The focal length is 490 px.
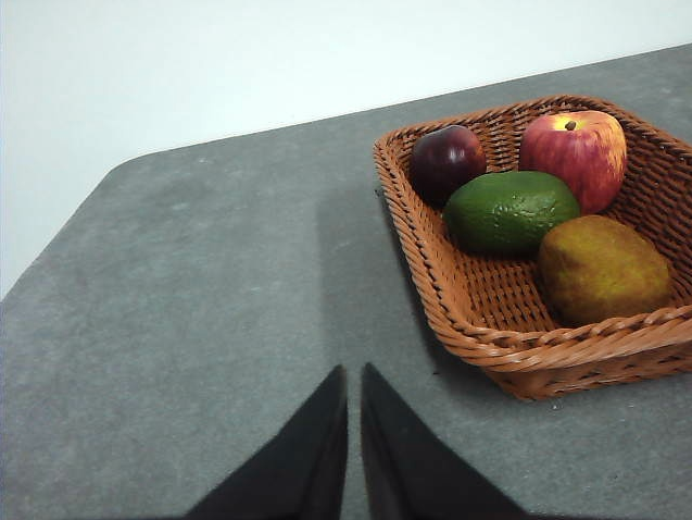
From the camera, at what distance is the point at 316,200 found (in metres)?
0.490

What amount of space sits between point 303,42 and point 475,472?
2.180ft

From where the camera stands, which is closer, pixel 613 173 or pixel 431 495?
pixel 431 495

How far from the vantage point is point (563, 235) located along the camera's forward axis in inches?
10.62

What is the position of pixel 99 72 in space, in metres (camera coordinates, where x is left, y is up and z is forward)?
(0.321, 0.245, 0.653)

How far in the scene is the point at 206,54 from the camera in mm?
653

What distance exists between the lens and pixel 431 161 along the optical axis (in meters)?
0.384

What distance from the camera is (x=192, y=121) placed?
69.4 centimetres

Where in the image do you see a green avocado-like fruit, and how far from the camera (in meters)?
(511, 210), 0.305 meters

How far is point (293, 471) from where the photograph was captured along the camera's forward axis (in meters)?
0.077

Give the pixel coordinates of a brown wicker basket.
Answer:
[493,324]

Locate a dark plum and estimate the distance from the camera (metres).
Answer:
[444,160], 0.378 metres

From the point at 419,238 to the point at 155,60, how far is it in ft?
1.748

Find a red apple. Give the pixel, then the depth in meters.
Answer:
(574,151), 0.324 meters

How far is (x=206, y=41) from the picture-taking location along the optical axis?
25.36 inches

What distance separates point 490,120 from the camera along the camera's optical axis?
1.424 ft

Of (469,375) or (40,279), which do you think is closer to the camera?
(469,375)

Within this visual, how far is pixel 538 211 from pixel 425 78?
0.452 m

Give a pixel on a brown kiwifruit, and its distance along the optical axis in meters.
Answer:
[603, 270], 0.244 meters

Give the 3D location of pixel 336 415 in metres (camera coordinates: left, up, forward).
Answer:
(0.002, -0.030, 0.096)

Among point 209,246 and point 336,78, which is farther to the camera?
point 336,78

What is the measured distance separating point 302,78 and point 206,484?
56.2 cm
